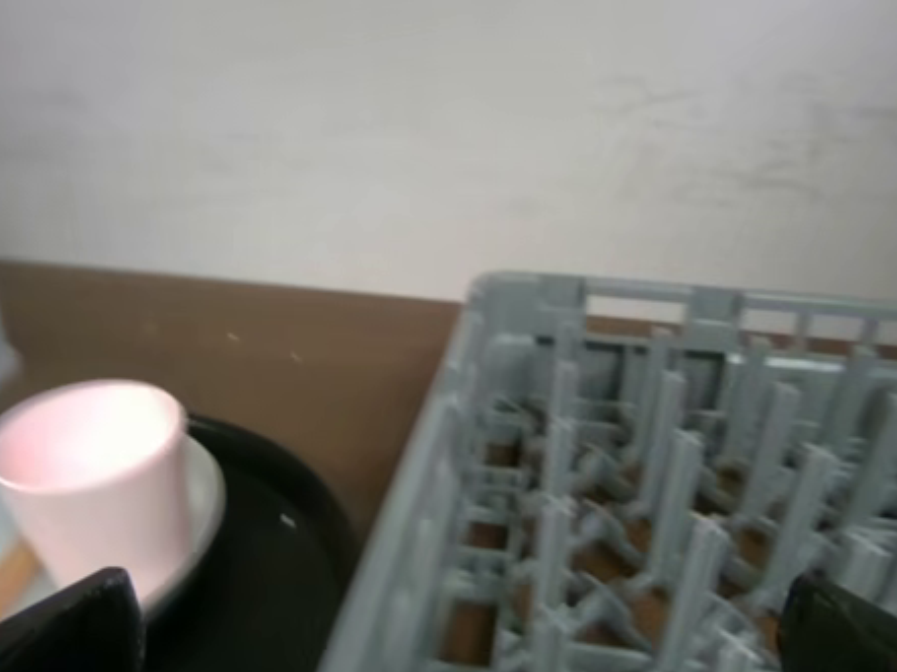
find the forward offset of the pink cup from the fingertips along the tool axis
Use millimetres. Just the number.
199

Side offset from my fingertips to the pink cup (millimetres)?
179 to the left

